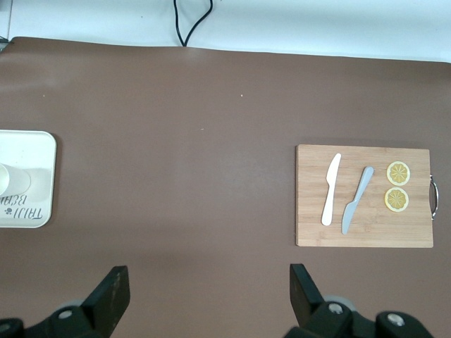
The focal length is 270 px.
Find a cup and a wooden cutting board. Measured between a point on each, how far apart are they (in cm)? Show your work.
Cup: pixel (15, 179), depth ≈ 60.6 cm
Wooden cutting board: pixel (376, 227), depth ≈ 64.2 cm
Offset in the image plane ≈ 83.9 cm
Depth offset = 64.2 - 60.6 = 3.6 cm
Straight-line distance = √(offset in the image plane² + depth offset²) = √(83.9² + 3.6²) = 84.0 cm
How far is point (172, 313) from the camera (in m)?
0.61
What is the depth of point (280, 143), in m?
0.66
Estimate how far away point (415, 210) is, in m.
0.65
